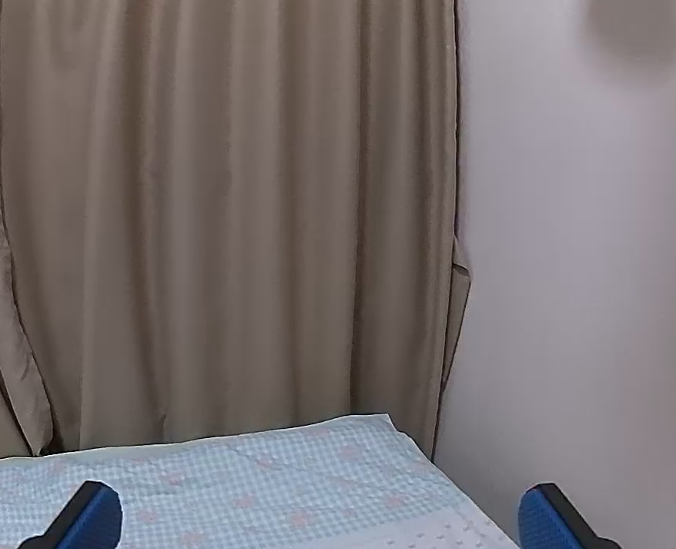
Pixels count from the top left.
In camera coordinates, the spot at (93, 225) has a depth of 872mm.
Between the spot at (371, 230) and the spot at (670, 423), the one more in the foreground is the spot at (670, 423).
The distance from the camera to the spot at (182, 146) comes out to 929mm.
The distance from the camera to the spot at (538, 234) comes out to 881mm.
